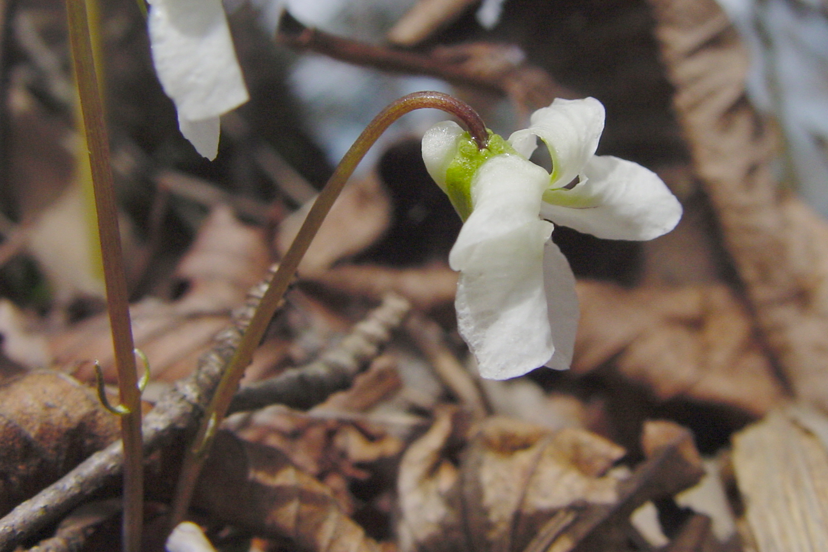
Input: What's the z-distance of the brown twig at (379, 55) from the camera?
a: 19 centimeters
b: 4 centimeters
c: 39 centimeters
d: 9 centimeters
Output: d
Input: What's the z-distance of the white flower at (518, 230) from the camera?
a: 5 centimeters
b: 8 centimeters
c: 13 centimeters
Output: a
Input: What's the z-distance of the spot at pixel (402, 224) from the camera?
a: 7 centimeters
b: 3 centimeters
c: 5 centimeters
d: 10 centimeters
Output: d
